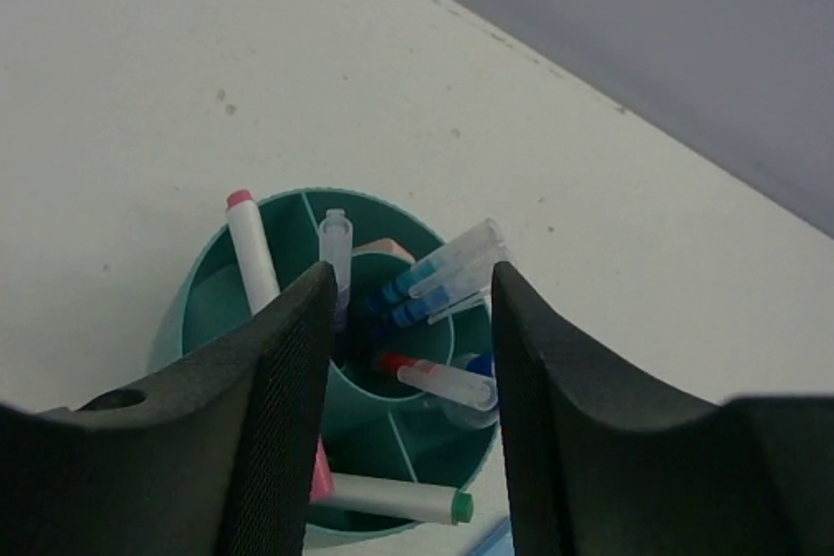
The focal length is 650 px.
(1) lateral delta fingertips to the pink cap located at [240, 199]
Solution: left: 3 inches
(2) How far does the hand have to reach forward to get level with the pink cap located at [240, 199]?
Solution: 4 inches
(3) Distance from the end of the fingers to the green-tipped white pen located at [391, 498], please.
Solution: 5 inches
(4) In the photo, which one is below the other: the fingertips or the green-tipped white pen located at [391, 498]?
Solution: the green-tipped white pen located at [391, 498]
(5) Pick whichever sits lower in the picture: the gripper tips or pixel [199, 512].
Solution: pixel [199, 512]
